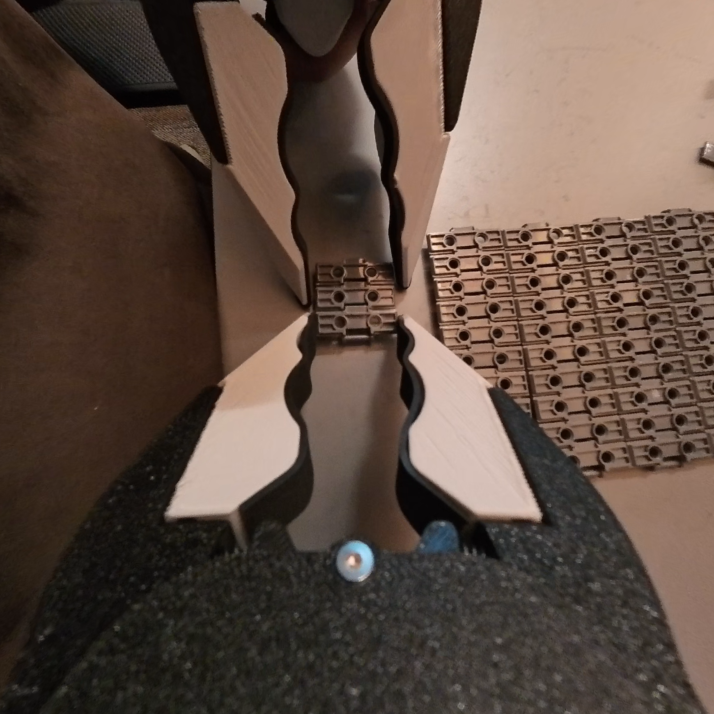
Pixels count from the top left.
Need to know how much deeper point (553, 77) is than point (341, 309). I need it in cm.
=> roughly 3.1 cm
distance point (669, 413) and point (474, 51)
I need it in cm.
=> roughly 22.1 cm
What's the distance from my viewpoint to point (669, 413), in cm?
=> roughly 15.0 cm
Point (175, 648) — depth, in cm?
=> roughly 4.4 cm
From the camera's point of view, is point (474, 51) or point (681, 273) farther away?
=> point (474, 51)
